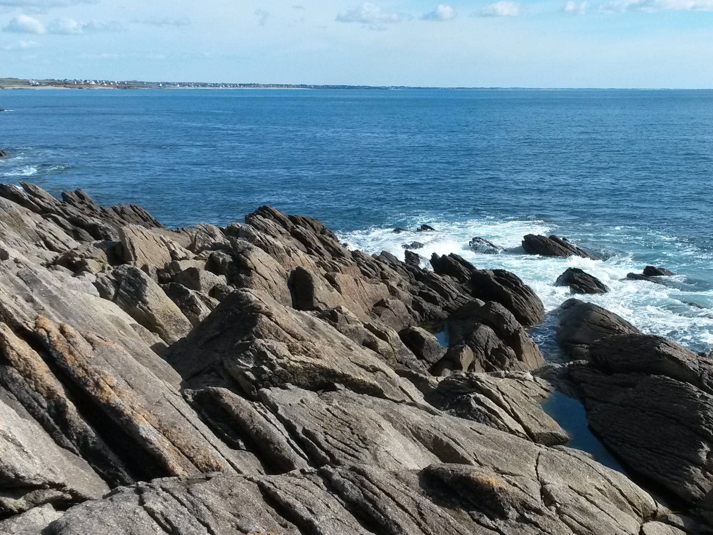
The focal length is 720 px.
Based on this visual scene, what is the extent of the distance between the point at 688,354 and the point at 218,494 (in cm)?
2173

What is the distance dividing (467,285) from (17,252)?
88.0ft

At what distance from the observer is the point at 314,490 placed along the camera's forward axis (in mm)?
14750

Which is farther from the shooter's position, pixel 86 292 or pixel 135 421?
pixel 86 292

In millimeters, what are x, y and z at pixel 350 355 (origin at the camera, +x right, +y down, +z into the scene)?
(-204, 2836, 23101)

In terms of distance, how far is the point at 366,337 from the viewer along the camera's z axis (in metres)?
31.1

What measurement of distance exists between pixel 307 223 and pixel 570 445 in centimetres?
3365

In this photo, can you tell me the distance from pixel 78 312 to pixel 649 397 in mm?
20252

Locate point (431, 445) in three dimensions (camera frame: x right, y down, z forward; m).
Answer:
(2.09, 4.93, 19.77)

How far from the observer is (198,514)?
520 inches

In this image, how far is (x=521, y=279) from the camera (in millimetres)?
48300

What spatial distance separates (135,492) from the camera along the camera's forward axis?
45.0ft

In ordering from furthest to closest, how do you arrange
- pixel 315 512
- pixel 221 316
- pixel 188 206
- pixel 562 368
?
pixel 188 206, pixel 562 368, pixel 221 316, pixel 315 512

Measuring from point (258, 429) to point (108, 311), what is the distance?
9.06m

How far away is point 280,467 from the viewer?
675 inches

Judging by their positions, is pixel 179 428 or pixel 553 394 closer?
pixel 179 428

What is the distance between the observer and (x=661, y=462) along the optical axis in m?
24.2

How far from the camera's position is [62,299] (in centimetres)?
2109

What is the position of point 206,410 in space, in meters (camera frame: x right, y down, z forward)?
(-3.76, 3.60, 18.16)

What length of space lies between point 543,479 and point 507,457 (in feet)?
3.91

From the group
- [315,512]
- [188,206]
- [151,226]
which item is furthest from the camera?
[188,206]

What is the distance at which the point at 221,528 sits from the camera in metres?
13.0

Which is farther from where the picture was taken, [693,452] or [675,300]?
[675,300]
